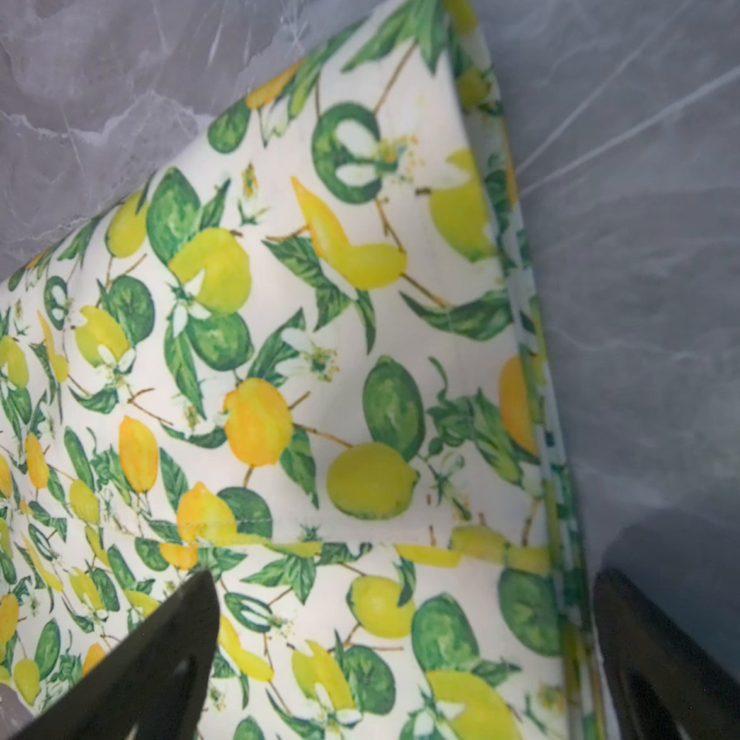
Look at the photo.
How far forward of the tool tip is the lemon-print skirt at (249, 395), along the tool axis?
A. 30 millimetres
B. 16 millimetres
A.
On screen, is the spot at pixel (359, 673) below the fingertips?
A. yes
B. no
A.
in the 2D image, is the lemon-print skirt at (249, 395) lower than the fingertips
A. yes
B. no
B.
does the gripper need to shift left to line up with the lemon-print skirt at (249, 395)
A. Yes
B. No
A.
